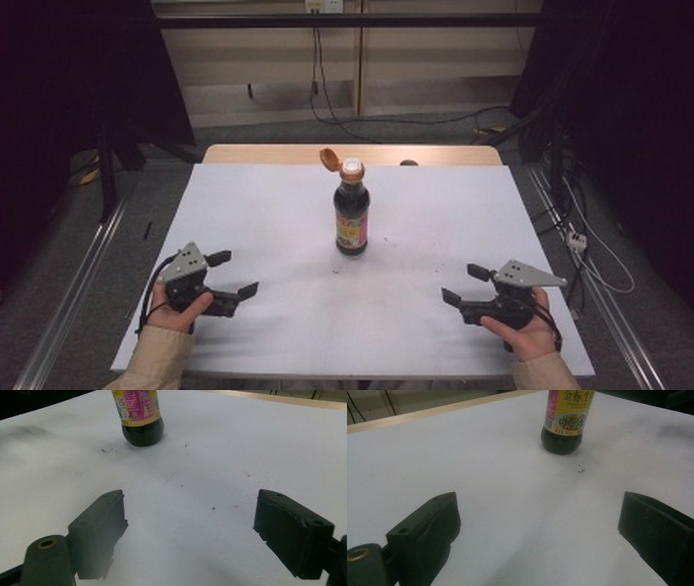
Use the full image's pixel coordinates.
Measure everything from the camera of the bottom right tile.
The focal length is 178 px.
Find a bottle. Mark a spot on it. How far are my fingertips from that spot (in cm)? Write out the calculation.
Where the fingertips would meet: pixel (535, 500), depth: about 11.4 cm
Bottle: pixel (564, 427), depth: about 24.7 cm
Ahead = object depth - fingertip depth = 24.7 - 11.4 = 13.3 cm
Right of the fingertips: about 5.1 cm
Down from the fingertips: about -9.3 cm
Distance = sqrt(ahead^2 + right^2 + down^2) = sqrt(13.3^2 + 5.1^2 + (-9.3)^2) = 17.0 cm
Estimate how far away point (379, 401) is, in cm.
113.4
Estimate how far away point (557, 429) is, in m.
0.253
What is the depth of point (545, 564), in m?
0.153
